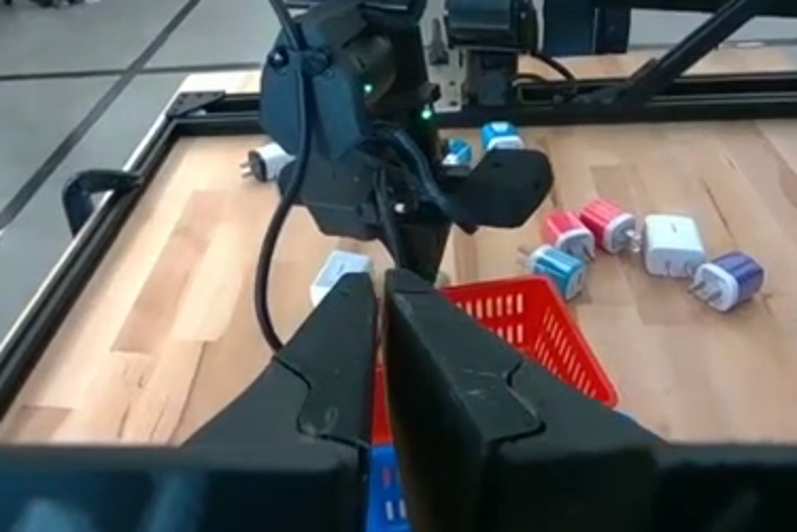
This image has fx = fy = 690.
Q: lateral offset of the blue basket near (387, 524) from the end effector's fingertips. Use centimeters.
Best guess: 2.9 centimeters right.
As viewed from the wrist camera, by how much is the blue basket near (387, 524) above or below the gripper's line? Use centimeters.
It's 25.4 centimeters down.
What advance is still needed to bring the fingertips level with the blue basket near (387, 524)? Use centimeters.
Something like 19.4 centimeters.
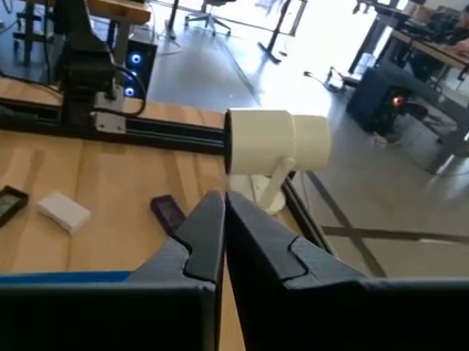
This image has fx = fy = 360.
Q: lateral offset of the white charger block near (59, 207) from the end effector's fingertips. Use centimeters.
Best guess: 19.3 centimeters left.
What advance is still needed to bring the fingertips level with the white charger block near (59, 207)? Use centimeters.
Something like 32.3 centimeters.
